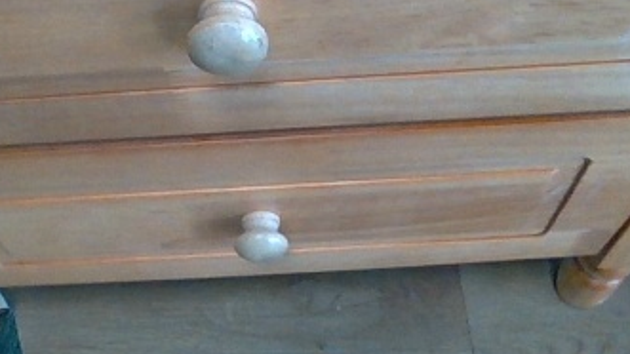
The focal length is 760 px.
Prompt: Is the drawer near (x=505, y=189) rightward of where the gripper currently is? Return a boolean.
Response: True

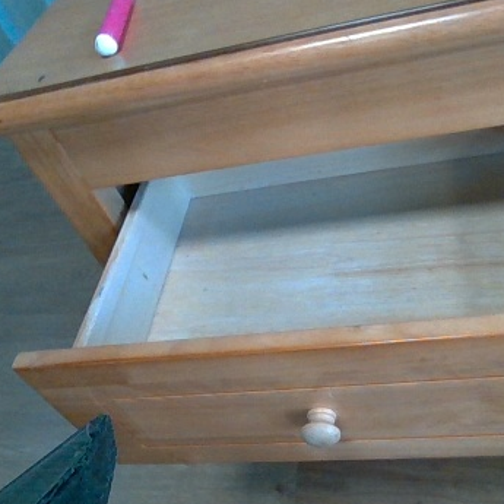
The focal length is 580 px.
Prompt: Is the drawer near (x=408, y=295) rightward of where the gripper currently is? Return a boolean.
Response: True

